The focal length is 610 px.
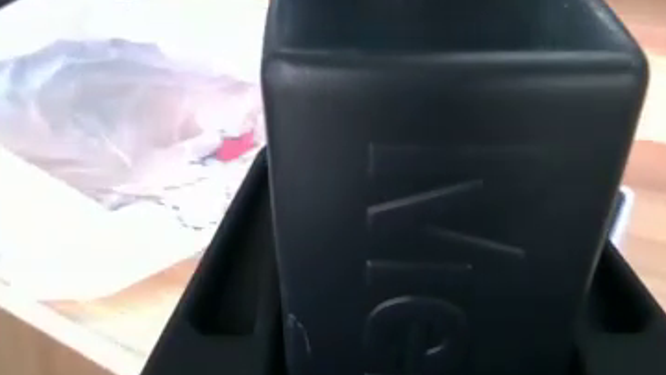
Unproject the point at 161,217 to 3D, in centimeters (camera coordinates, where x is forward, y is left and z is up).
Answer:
(38.7, 10.9, -1.9)

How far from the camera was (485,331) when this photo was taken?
0.071 m

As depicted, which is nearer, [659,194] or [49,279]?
[49,279]

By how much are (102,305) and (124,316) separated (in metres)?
0.018

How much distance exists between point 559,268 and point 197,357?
4.5cm

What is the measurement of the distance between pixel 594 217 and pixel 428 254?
0.058 feet

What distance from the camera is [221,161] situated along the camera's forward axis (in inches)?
21.13

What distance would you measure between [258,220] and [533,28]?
2.22 inches

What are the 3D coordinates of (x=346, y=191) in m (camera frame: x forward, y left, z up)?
(0.061, -0.001, 0.000)

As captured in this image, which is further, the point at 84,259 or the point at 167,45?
the point at 167,45

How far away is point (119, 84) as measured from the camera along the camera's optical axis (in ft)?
1.826

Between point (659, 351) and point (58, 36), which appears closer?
point (659, 351)

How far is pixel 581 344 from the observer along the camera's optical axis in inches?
3.05

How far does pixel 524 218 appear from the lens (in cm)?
6.2

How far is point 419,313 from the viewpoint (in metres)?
0.070

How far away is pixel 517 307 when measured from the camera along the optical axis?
0.225ft

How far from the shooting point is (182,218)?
383mm

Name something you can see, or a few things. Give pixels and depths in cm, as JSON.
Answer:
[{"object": "bottle", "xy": [450, 196], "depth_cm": 6.1}]
